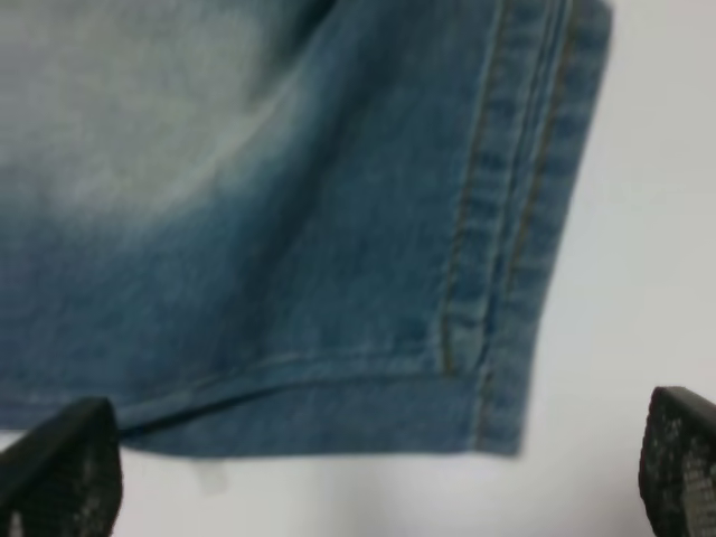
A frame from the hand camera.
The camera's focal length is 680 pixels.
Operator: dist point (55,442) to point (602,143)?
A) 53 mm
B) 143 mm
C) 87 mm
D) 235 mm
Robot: D) 235 mm
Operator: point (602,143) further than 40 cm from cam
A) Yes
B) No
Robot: B) No
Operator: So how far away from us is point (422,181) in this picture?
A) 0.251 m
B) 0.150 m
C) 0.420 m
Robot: A) 0.251 m
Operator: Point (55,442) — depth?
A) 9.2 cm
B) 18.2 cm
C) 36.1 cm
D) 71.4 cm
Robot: A) 9.2 cm
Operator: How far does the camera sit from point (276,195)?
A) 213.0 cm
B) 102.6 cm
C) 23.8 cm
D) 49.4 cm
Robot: C) 23.8 cm
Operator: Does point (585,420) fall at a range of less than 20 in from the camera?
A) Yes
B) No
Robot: A) Yes
